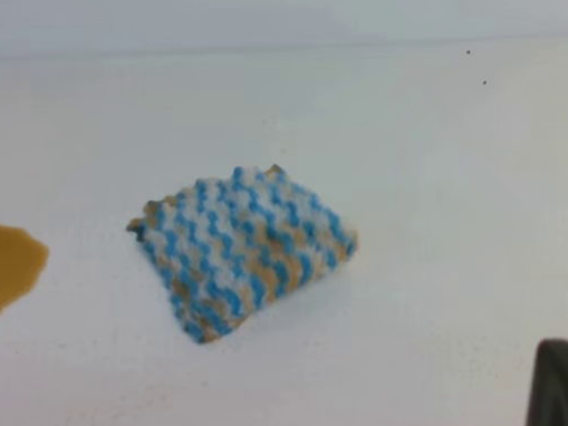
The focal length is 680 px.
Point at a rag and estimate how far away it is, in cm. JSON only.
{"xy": [243, 249], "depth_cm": 34.9}
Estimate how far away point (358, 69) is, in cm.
53.1
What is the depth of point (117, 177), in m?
0.409
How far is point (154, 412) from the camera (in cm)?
28.5
